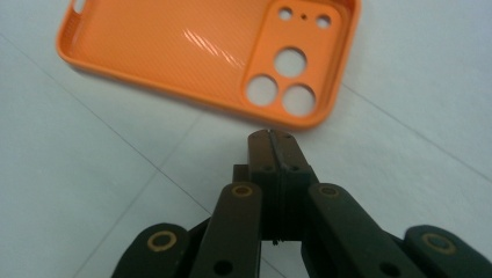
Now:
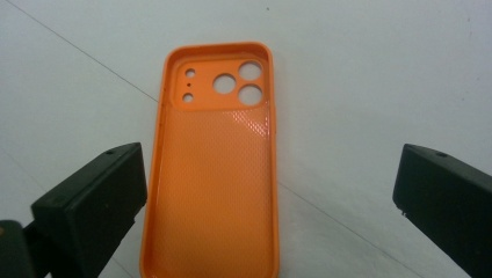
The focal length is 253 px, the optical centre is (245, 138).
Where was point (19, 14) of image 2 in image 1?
out of view
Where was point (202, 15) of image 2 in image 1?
out of view
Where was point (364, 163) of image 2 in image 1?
[406, 36]
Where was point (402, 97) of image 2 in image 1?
out of view
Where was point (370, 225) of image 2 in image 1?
[404, 104]
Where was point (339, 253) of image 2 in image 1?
[365, 132]
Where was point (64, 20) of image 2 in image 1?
out of view
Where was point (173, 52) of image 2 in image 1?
out of view
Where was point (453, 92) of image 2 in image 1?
out of view
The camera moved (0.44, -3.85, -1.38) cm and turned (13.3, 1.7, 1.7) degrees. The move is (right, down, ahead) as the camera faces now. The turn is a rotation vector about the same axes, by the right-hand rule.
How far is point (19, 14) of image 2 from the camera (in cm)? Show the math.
Same point in image 1: out of view, so can't triangulate
Depth by eye ≈ 22.8 cm
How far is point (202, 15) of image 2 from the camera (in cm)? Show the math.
Same point in image 1: out of view, so can't triangulate
Depth by eye ≈ 20.6 cm
